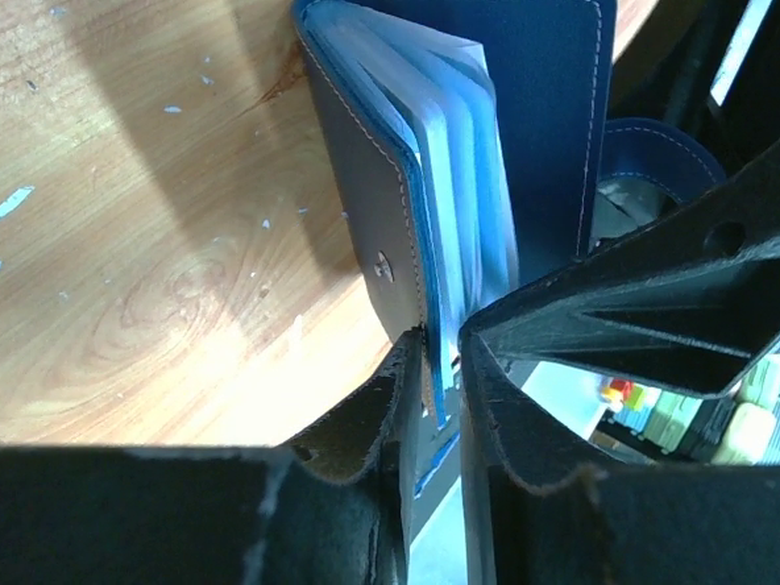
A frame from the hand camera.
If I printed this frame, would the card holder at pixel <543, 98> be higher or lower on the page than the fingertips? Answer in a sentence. The card holder at pixel <543, 98> is higher in the frame.
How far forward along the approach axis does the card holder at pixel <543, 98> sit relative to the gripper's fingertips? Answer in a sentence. The axial distance from the jaws to the card holder at pixel <543, 98> is 0.043 m.
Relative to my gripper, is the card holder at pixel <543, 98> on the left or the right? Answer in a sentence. To reach the card holder at pixel <543, 98>, the hand has to go right.
